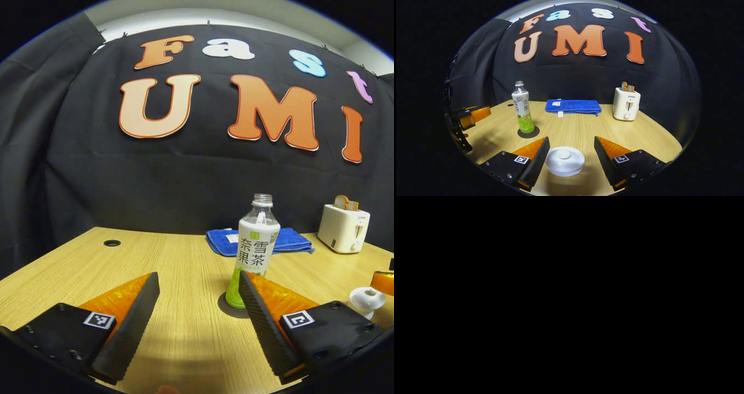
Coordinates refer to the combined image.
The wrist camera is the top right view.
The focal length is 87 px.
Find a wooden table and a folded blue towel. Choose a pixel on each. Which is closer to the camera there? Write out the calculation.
Wooden table: pixel (613, 136), depth ~ 27.8 cm
Folded blue towel: pixel (573, 106), depth ~ 55.7 cm
Compare the depths: 27.8 < 55.7
Closer: wooden table
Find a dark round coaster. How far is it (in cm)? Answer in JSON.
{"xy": [535, 133], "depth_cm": 29.3}
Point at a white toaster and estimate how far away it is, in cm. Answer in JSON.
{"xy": [626, 105], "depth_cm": 36.5}
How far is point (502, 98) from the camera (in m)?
0.672
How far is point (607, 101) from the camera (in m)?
0.635
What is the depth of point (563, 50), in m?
0.523
